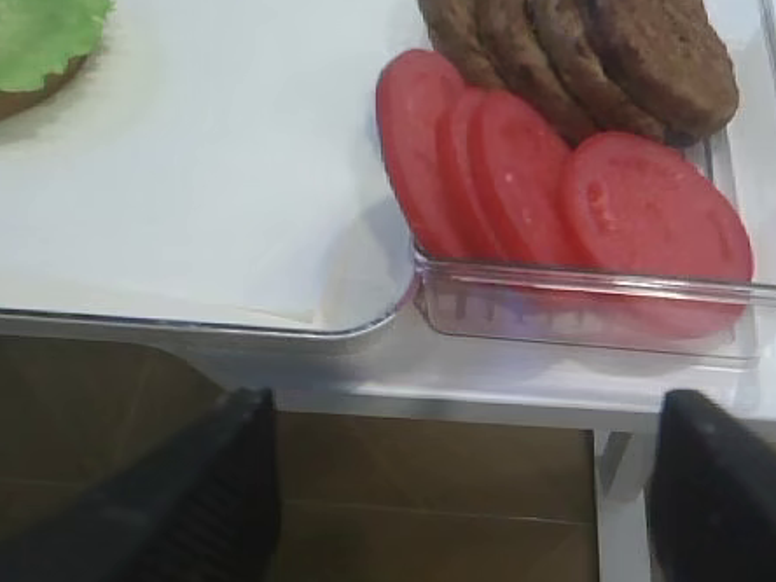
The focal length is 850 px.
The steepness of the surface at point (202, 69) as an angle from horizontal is 0 deg.
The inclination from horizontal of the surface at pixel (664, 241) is 25 deg.
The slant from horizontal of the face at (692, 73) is 37 deg.
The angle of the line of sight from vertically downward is 34 deg.
